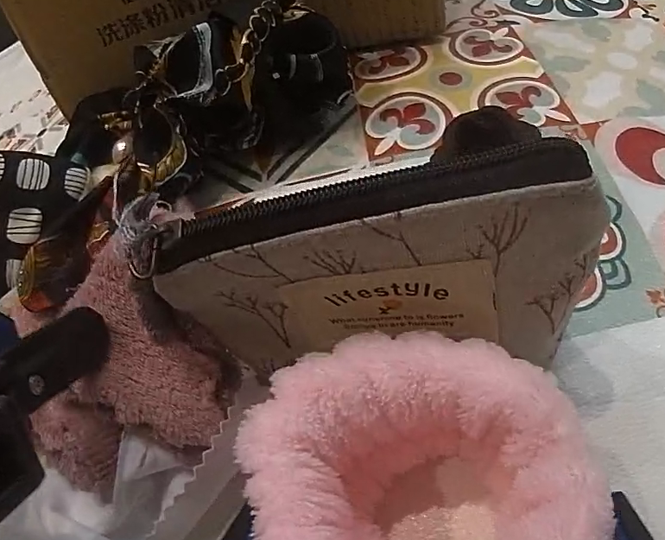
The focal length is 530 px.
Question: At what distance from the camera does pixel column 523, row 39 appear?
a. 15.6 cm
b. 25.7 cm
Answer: b. 25.7 cm

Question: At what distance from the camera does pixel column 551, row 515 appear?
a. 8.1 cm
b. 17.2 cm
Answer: a. 8.1 cm

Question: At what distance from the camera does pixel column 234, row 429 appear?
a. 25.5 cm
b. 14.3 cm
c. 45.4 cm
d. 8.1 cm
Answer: b. 14.3 cm

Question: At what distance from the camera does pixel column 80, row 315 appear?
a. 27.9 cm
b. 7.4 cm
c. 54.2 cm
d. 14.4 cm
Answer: d. 14.4 cm

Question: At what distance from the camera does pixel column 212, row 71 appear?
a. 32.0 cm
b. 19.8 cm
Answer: b. 19.8 cm

